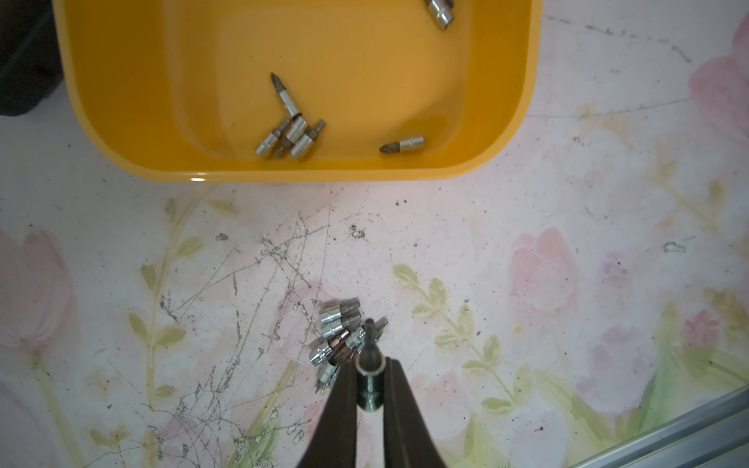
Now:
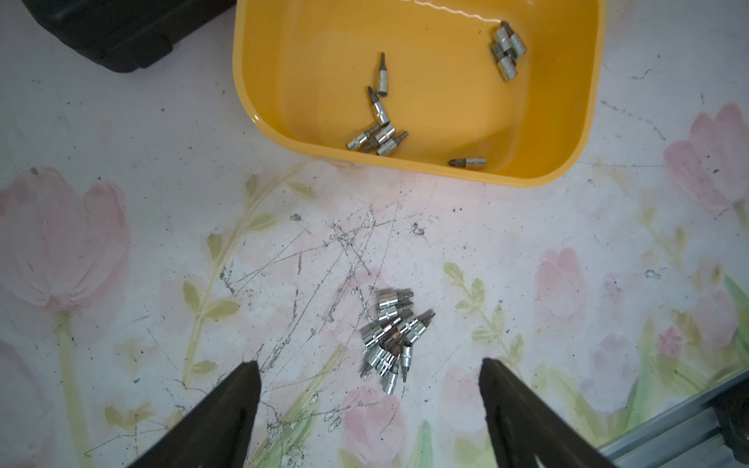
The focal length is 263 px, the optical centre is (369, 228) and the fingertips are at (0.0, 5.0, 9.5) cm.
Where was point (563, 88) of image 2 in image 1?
[504, 25]
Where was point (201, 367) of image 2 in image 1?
[162, 391]
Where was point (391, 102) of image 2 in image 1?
[304, 85]
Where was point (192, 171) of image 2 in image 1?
[110, 204]
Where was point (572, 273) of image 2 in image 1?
[557, 258]
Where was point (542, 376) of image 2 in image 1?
[526, 378]
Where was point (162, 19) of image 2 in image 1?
[17, 55]
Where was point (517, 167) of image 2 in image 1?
[463, 141]
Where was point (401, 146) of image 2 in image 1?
[321, 139]
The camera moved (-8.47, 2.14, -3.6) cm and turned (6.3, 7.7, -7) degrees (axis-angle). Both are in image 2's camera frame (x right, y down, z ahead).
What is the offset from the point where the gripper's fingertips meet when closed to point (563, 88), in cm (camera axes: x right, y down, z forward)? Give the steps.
Match in image 1: (504, 25)
Lens distortion: small
With the camera's turn undone = (504, 25) rotated by (-6.3, -7.7, 7) degrees = (473, 91)
Shift in x = 473 - 563 = -90 px
Pixels from centre = 473 - 369 = 104 px
Depth = (focal length × move right - pixels from centre × move ahead) / shift = (263 × (-8.47) - 104 × (-3.6)) / (-90) = (-2227.61 - (-374.4)) / (-90) = -1853.21 / (-90) = 20.6 cm
Right of the camera ≈ 15.2 cm
Down from the camera ≈ -10.3 cm
From the fingertips = (right, down, depth) - fingertips = (15.2, -10.3, 20.6) - (0.0, 5.0, 9.5) = (15.2, -15.3, 11.1) cm
Between the fingers? no
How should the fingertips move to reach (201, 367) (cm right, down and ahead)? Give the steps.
Match in image 1: (162, 391)
Lens distortion: small
With the camera's turn undone = (162, 391) rotated by (-6.3, -7.7, 7) degrees = (50, 426)
Shift in x = 50 - 201 = -151 px
Pixels from centre = 50 - 369 = -319 px
Depth = (focal length × move right - pixels from centre × move ahead) / shift = (263 × (-8.47) - (-319) × (-3.6)) / (-151) = (-2227.61 - 1148.4) / (-151) = -3376.01 / (-151) = 22.4 cm
Right of the camera ≈ -14.3 cm
Down from the camera ≈ 11.1 cm
From the fingertips = (right, down, depth) - fingertips = (-14.3, 11.1, 22.4) - (0.0, 5.0, 9.5) = (-14.3, 6.1, 12.9) cm
Between the fingers? no
